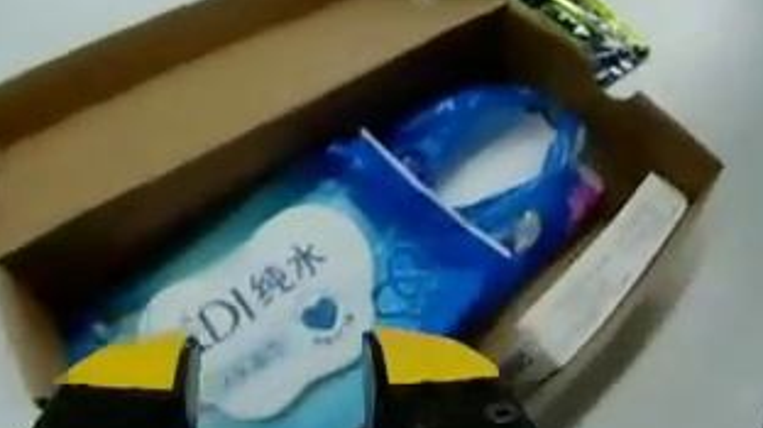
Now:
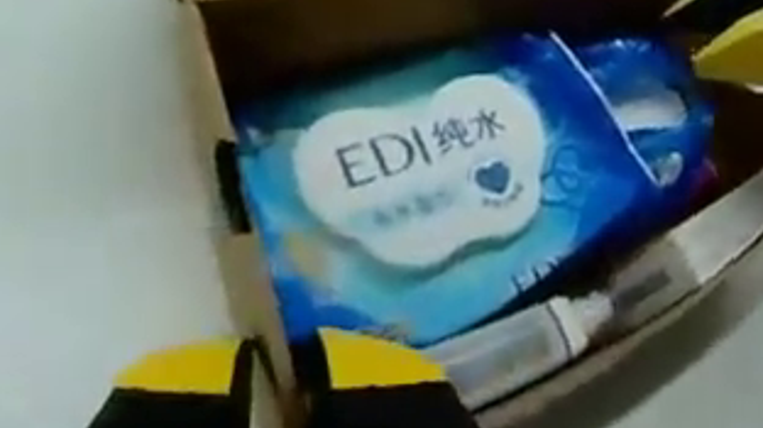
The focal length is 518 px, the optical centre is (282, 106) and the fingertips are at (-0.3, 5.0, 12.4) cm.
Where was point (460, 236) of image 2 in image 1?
[301, 378]
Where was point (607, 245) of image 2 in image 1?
[465, 333]
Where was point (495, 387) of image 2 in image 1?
out of view
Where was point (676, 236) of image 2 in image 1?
[536, 312]
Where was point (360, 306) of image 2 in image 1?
out of view
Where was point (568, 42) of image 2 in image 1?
[382, 133]
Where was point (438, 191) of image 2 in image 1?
[269, 344]
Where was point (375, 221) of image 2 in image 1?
[221, 384]
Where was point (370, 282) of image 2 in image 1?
out of view
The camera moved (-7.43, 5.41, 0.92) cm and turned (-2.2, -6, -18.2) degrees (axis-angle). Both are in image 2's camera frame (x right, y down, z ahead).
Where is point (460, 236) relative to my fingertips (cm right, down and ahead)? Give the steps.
In image 1: (301, 378)
Lens distortion: too large to triangulate
Depth ≈ 18.4 cm
Right of the camera ≈ 6.8 cm
Down from the camera ≈ 4.9 cm
From the fingertips = (right, down, depth) - fingertips = (6.8, 4.9, 18.4) - (-0.3, 5.0, 12.4) = (7.1, -0.1, 6.0) cm
Would the fingertips close on that exact spot? no
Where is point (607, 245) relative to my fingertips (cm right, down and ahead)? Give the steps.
In image 1: (465, 333)
Lens distortion: too large to triangulate
Depth ≈ 18.7 cm
Right of the camera ≈ 14.1 cm
Down from the camera ≈ 6.1 cm
From the fingertips = (right, down, depth) - fingertips = (14.1, 6.1, 18.7) - (-0.3, 5.0, 12.4) = (14.4, 1.1, 6.3) cm
Would the fingertips close on that exact spot? no
